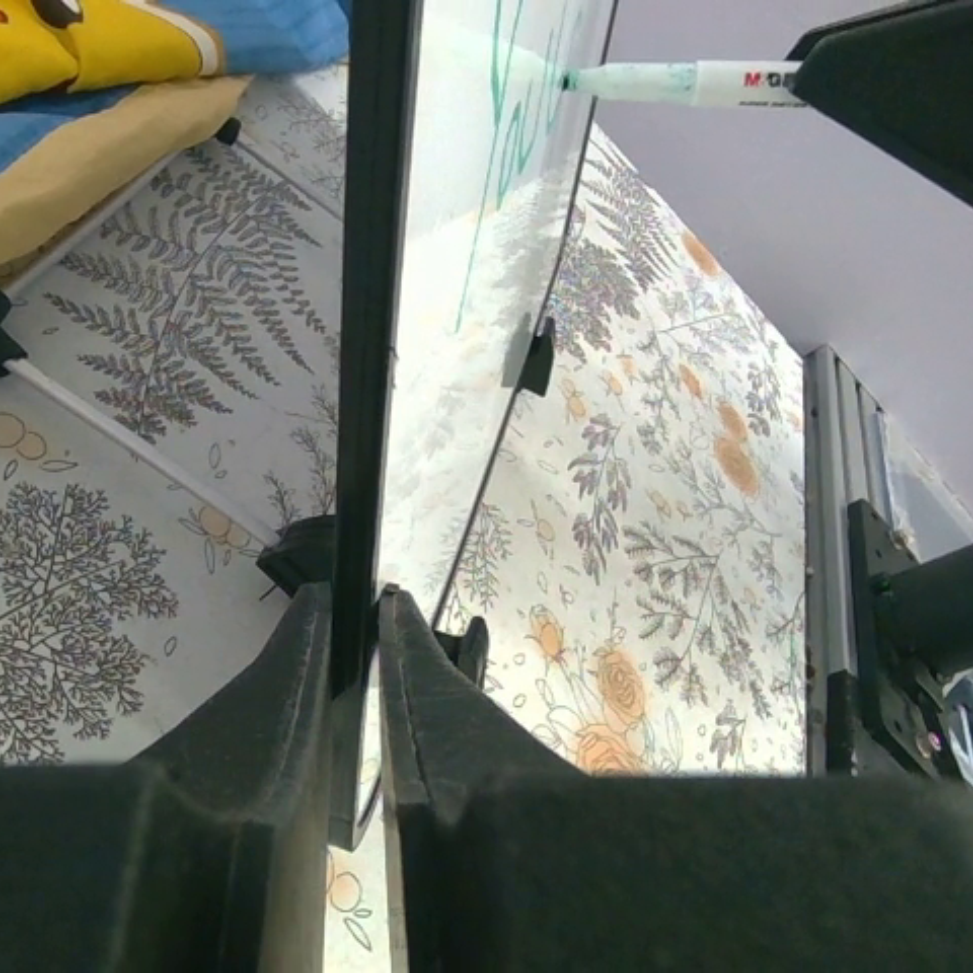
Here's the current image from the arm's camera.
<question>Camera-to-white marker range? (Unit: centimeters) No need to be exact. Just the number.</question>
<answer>21</answer>
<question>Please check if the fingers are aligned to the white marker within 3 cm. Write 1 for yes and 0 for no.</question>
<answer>0</answer>
